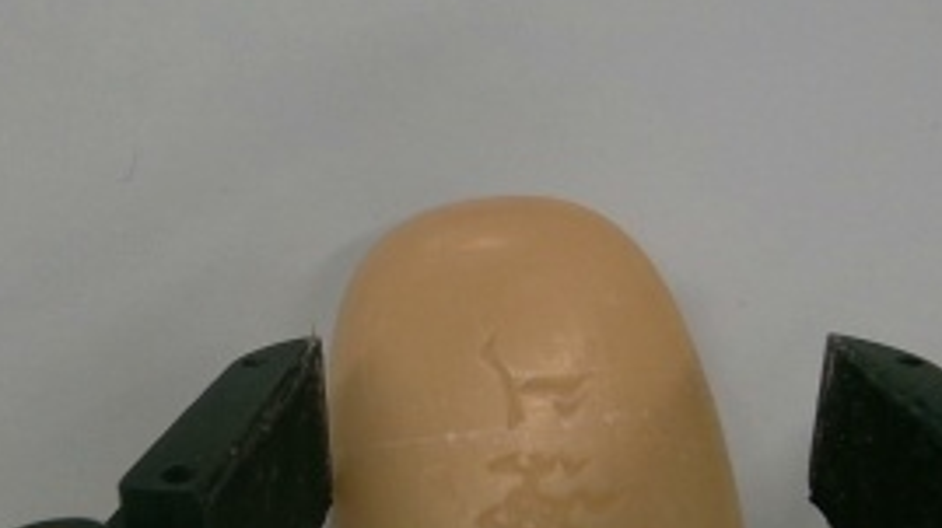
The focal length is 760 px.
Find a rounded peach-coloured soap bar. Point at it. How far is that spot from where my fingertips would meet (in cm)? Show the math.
Where the fingertips would meet: pixel (558, 393), depth ~ 11.4 cm
Rounded peach-coloured soap bar: pixel (537, 512), depth ~ 8.4 cm
Ahead = object depth - fingertip depth = 8.4 - 11.4 = -3.0 cm
Right of the fingertips ~ -0.5 cm
Down from the fingertips ~ 1.1 cm
Distance = sqrt(ahead**2 + right**2 + down**2) = sqrt((-3.0)**2 + (-0.5)**2 + 1.1**2) = 3.2 cm
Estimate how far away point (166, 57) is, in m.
0.160
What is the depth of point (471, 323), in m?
0.093
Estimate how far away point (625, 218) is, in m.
0.147
